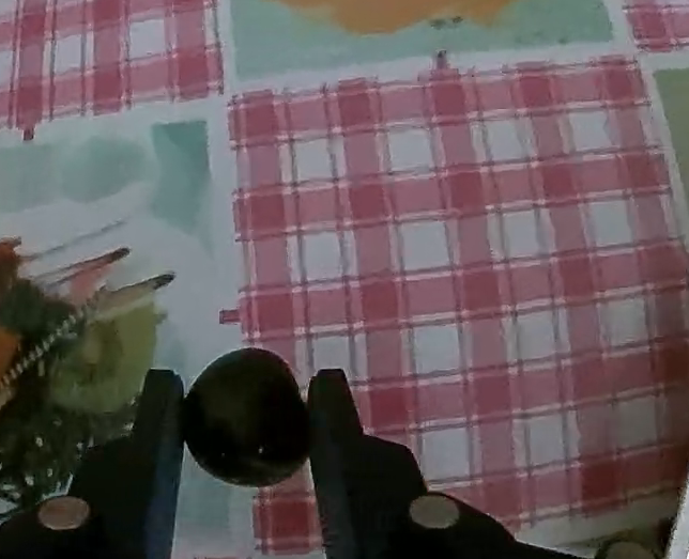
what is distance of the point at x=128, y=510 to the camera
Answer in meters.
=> 0.081 meters
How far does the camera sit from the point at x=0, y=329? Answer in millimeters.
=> 164 millimeters
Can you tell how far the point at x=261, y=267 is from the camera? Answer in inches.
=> 6.5 inches
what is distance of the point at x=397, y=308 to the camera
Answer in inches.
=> 6.4 inches
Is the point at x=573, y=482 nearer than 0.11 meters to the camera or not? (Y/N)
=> N
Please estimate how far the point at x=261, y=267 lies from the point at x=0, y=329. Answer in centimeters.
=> 7.6 centimeters
